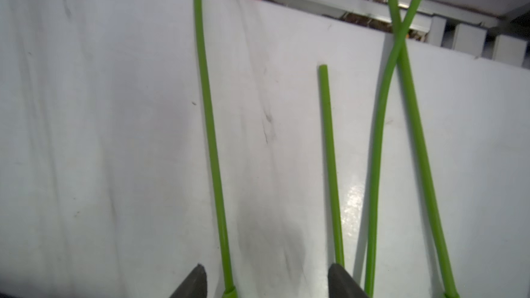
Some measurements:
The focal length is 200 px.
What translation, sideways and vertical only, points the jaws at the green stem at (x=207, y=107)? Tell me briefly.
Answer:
Approximately 1.4 in to the left and 2.3 in up.
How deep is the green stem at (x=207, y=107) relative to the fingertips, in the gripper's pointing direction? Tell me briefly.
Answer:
Estimated 2.4 in.
